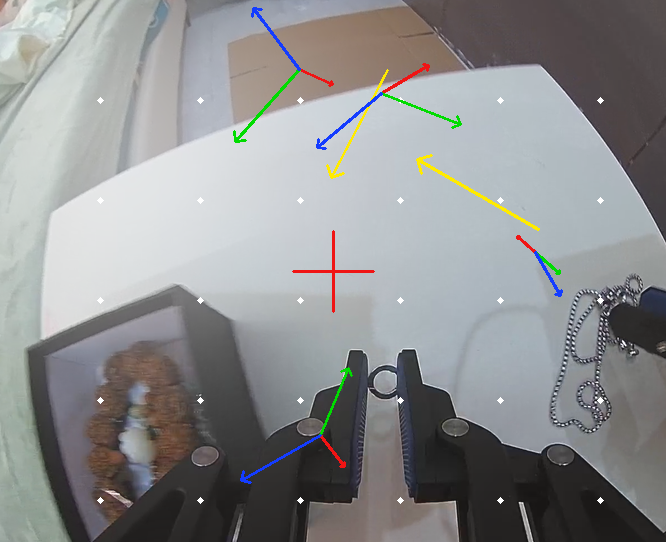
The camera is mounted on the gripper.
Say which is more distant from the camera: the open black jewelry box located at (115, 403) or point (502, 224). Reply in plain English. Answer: Seen from the camera, of the open black jewelry box located at (115, 403) and point (502, 224) the further one is point (502, 224).
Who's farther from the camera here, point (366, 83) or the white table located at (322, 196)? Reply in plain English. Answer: Of point (366, 83) and the white table located at (322, 196), the one sitting further away is point (366, 83).
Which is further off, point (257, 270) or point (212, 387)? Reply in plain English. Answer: Comparing how far point (257, 270) and point (212, 387) are from the camera, the farther is point (257, 270).
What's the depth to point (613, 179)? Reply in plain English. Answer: Along the camera's viewing axis, point (613, 179) is 6.9 inches out.
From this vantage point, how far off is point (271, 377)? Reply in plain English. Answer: The camera sees point (271, 377) at a depth of 6.3 inches.
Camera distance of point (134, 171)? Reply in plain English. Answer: Looking through the camera, point (134, 171) is about 8.6 inches away.
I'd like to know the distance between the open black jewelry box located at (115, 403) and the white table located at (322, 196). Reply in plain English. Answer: The straight-line distance between the open black jewelry box located at (115, 403) and the white table located at (322, 196) is 6.4 inches.
